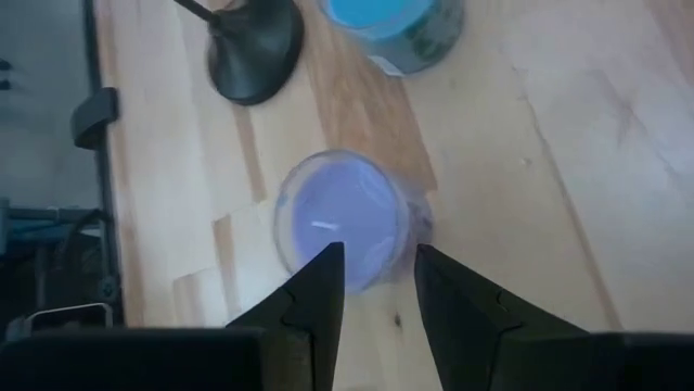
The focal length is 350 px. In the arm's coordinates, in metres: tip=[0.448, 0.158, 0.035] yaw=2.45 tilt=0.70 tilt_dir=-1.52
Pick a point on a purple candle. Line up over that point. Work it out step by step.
Purple candle: pixel (343, 202)
Spot straight below the gripper: (424, 254)
Gap right in the picture ≈ -0.024 m
Gap up in the picture ≈ 0.020 m
Picture right, in the arm's axes = (cos(yaw), sin(yaw)) = (cos(2.45), sin(2.45)) = (-0.770, 0.638)
Picture up, in the arm's axes = (-sin(yaw), cos(yaw)) = (-0.638, -0.770)
Move = gap right * picture right + gap up * picture up = -0.024 * (-0.770, 0.638) + 0.020 * (-0.638, -0.770) = (0.006, -0.031) m
Target = tip + move = (0.448, 0.158) + (0.006, -0.031) = (0.454, 0.127) m
Length of the move = sqrt(0.006^2 + (-0.031)^2) = 0.032 m
Already lined up (within 0.02 m)? 0.032 >= 0.02, so no
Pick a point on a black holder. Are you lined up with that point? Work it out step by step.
Black holder: pixel (256, 27)
Spot straight below the gripper: (424, 254)
Gap right in the picture ≈ -0.080 m
Gap up in the picture ≈ 0.114 m
Picture right, in the arm's axes = (cos(yaw), sin(yaw)) = (cos(2.45), sin(2.45)) = (-0.770, 0.638)
Picture up, in the arm's axes = (-sin(yaw), cos(yaw)) = (-0.638, -0.770)
Move = gap right * picture right + gap up * picture up = -0.080 * (-0.770, 0.638) + 0.114 * (-0.638, -0.770) = (-0.011, -0.139) m
Target = tip + move = (0.448, 0.158) + (-0.011, -0.139) = (0.437, 0.019) m
Length of the move = sqrt((-0.011)^2 + (-0.139)^2) = 0.139 m
Lined up (within 0.02 m)? 0.139 >= 0.02, so no
